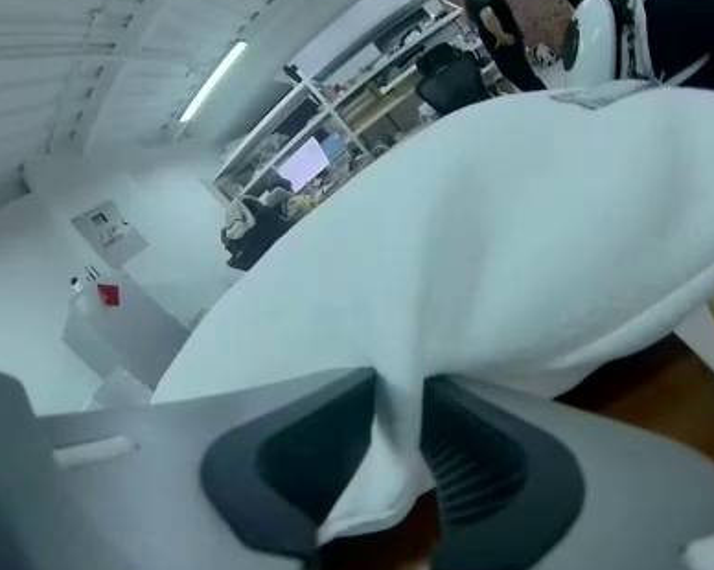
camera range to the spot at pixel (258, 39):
279 centimeters.
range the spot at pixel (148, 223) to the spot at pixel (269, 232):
157 centimeters.
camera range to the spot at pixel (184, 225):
300 centimeters.
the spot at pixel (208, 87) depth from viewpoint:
246 centimeters.
